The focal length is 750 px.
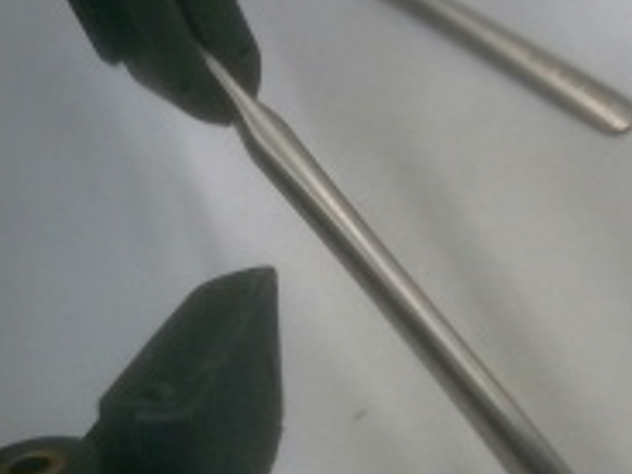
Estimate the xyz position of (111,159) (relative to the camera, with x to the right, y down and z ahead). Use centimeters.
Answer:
(-6.0, -2.3, 23.4)

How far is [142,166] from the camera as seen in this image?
0.758 ft

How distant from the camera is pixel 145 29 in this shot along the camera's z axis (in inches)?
5.54

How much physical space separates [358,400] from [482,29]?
126mm

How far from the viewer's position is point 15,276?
219 millimetres

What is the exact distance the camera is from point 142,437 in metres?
0.069

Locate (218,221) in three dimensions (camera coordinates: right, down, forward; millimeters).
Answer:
(-27, -4, 218)

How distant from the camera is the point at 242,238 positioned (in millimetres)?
214

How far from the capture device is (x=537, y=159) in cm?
21.3

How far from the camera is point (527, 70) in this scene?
228 millimetres

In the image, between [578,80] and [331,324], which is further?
[578,80]

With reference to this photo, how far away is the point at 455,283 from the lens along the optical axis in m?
0.198

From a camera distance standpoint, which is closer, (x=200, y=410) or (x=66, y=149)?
(x=200, y=410)

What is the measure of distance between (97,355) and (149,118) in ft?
0.252

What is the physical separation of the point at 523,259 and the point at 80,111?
0.144 m

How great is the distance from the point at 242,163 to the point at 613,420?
12.7 cm

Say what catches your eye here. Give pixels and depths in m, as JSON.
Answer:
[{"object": "metal fork", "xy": [431, 1], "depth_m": 0.246}]

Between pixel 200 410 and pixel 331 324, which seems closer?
pixel 200 410
